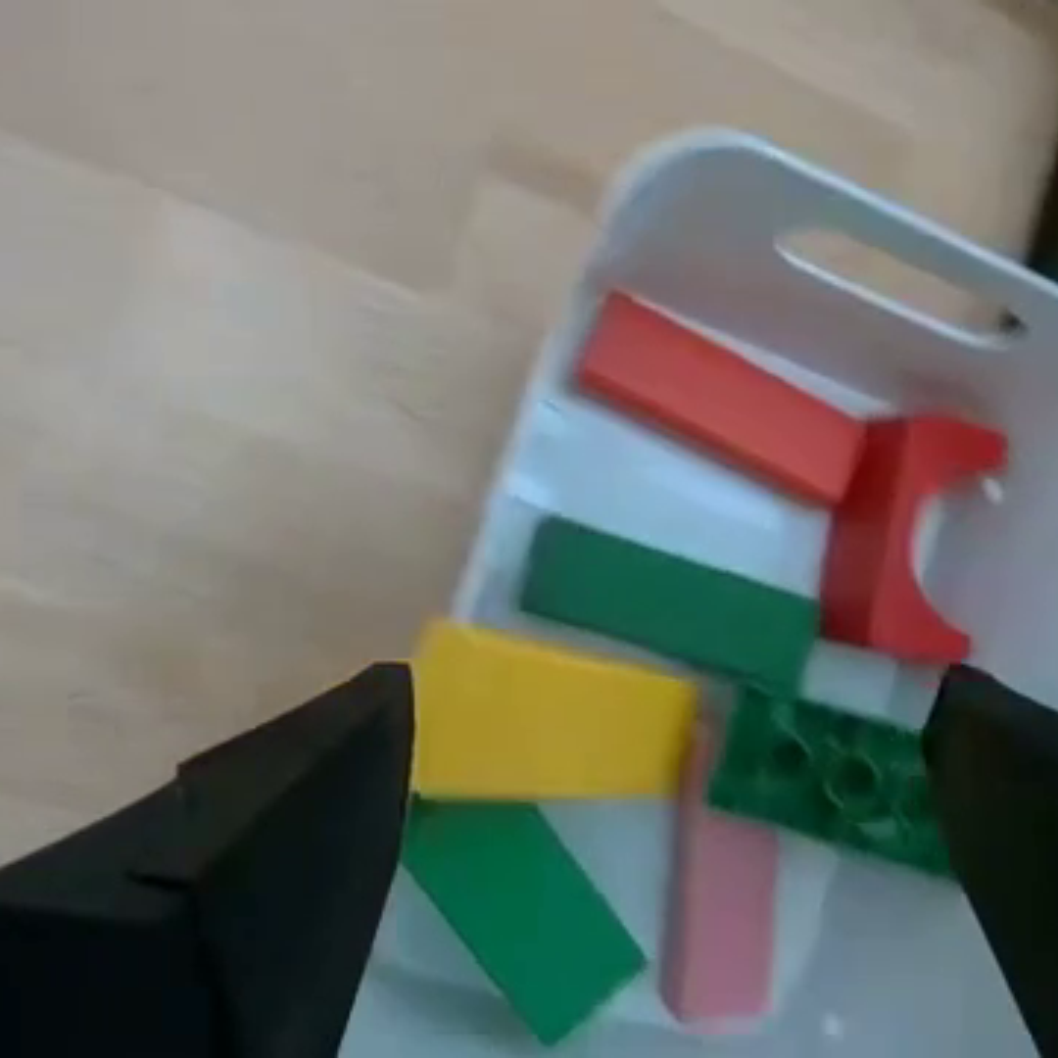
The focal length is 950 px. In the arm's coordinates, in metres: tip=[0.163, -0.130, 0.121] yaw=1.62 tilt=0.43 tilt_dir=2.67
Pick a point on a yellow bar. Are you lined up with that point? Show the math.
Yellow bar: at (548, 724)
Going straight down, the gripper lands at: (521, 611)
Gap right in the picture ~ 0.000 m
Gap up in the picture ~ -0.021 m
Picture right, in the arm's axes = (cos(yaw), sin(yaw)) = (cos(1.62), sin(1.62)) = (-0.049, 0.999)
Picture up, in the arm's axes = (-sin(yaw), cos(yaw)) = (-0.999, -0.049)
Move = gap right * picture right + gap up * picture up = 0.000 * (-0.049, 0.999) + (-0.021) * (-0.999, -0.049) = (0.021, 0.001) m
Target = tip + move = (0.163, -0.130) + (0.021, 0.001) = (0.184, -0.129) m
Length of the move = sqrt(0.021**2 + 0.001**2) = 0.021 m
Lined up (within 0.02 m)? 0.021 >= 0.02, so no
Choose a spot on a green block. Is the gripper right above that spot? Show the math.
Green block: at (504, 880)
Going straight down, the gripper lands at: (521, 611)
Gap right in the picture ~ -0.007 m
Gap up in the picture ~ -0.057 m
Picture right, in the arm's axes = (cos(yaw), sin(yaw)) = (cos(1.62), sin(1.62)) = (-0.049, 0.999)
Picture up, in the arm's axes = (-sin(yaw), cos(yaw)) = (-0.999, -0.049)
Move = gap right * picture right + gap up * picture up = -0.007 * (-0.049, 0.999) + (-0.057) * (-0.999, -0.049) = (0.057, -0.004) m
Target = tip + move = (0.163, -0.130) + (0.057, -0.004) = (0.220, -0.134) m
Length of the move = sqrt(0.057**2 + (-0.004)**2) = 0.057 m
Lined up (within 0.02 m)? 0.057 >= 0.02, so no
